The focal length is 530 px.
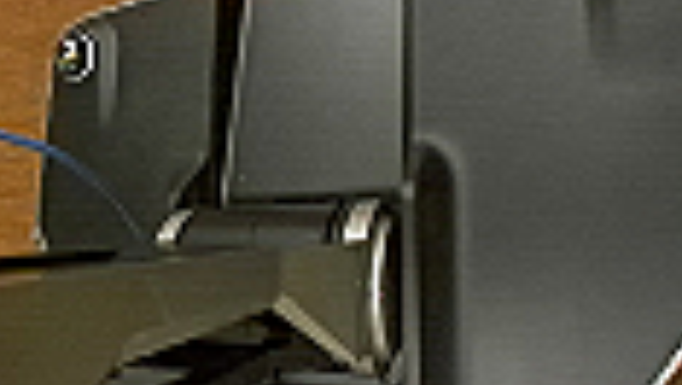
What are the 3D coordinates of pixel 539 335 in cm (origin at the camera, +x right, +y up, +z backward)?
(13.8, -10.1, -38.4)

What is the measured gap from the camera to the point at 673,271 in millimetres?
369

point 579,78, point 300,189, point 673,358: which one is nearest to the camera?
point 673,358

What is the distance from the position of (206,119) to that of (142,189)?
9.7 cm

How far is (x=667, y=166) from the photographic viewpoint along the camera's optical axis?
37.9cm

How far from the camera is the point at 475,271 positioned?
39.6cm

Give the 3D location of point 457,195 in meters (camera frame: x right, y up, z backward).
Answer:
(0.086, -0.003, -0.407)

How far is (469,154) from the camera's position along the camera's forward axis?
41.0cm

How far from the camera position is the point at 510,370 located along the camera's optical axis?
0.384 m

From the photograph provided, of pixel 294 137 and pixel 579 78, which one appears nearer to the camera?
pixel 579 78

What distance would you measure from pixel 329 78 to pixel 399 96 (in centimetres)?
7.2

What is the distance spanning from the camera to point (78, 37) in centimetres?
54.5

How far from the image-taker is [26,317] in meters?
0.131

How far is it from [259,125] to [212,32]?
0.102 meters

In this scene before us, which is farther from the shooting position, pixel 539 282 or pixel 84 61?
pixel 84 61

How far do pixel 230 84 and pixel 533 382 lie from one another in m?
0.369

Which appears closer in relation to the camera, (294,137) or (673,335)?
(673,335)

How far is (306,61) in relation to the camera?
509 mm

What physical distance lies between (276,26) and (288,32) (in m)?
0.016

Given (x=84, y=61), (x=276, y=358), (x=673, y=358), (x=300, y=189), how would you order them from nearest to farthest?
(x=276, y=358), (x=673, y=358), (x=300, y=189), (x=84, y=61)

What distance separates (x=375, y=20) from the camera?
494mm

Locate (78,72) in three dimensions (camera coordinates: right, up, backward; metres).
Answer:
(-0.283, 0.130, -0.549)

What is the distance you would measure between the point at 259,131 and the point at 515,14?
0.783 ft
